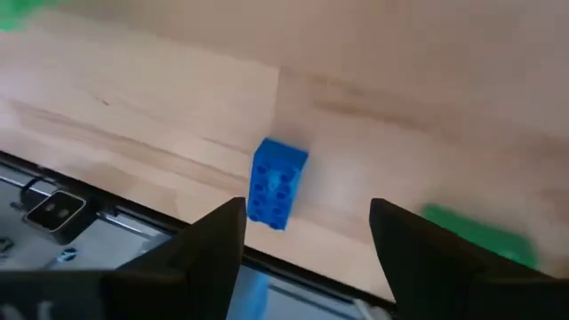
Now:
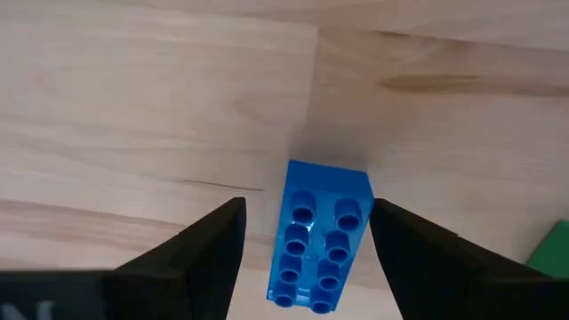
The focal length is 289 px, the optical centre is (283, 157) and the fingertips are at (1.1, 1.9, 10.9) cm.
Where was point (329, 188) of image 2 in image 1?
[278, 158]
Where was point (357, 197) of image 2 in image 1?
[294, 167]
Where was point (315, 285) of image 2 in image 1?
[269, 211]
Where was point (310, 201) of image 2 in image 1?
[264, 162]
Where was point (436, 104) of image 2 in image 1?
[345, 120]
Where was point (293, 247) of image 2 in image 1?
[257, 187]
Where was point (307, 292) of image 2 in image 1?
[266, 214]
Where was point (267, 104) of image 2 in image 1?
[251, 106]
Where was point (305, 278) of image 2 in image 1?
[264, 206]
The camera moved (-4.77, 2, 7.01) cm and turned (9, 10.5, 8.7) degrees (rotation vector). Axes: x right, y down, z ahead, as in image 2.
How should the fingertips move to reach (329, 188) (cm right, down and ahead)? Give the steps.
Same point in image 1: (278, 158)
Lens distortion: small
Corrected for the turn = (278, 158) rotated by (-9, -10.5, -8.7) degrees = (228, 209)
Parallax in x = 228 - 329 = -101 px
Pixels from centre = 228 - 283 = -55 px
Depth = (focal length * move right - pixels from centre * move ahead) / parallax = (289 * (-4.77) - (-55) * 7.01) / (-101) = (-1378.53 - (-385.55)) / (-101) = -992.98 / (-101) = 9.8 cm
Right of the camera = (x - centre x) * depth / focal length = (329 - 283) * 9.8 / 289 = 1.6 cm
Down from the camera = (y - centre y) * depth / focal length = (188 - 157) * 9.8 / 289 = 1.1 cm
From the fingertips = (right, down, depth) - fingertips = (1.6, 1.1, 9.8) - (1.1, 1.9, 10.9) = (0.5, -0.8, -1.1) cm
Between the fingers? maybe
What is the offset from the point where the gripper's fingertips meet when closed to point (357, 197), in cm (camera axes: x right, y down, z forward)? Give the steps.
Same point in image 1: (294, 167)
Lens distortion: small
Corrected for the turn = (294, 167) rotated by (-9, -10.5, -8.7) degrees = (246, 216)
Parallax in x = 246 - 357 = -111 px
Pixels from centre = 246 - 283 = -37 px
Depth = (focal length * move right - pixels from centre * move ahead) / parallax = (289 * (-4.77) - (-37) * 7.01) / (-111) = (-1378.53 - (-259.37)) / (-111) = -1119.16 / (-111) = 10.1 cm
Right of the camera = (x - centre x) * depth / focal length = (357 - 283) * 10.1 / 289 = 2.6 cm
Down from the camera = (y - centre y) * depth / focal length = (197 - 157) * 10.1 / 289 = 1.4 cm
From the fingertips = (right, down, depth) - fingertips = (2.6, 1.4, 10.1) - (1.1, 1.9, 10.9) = (1.5, -0.5, -0.8) cm
Between the fingers? yes
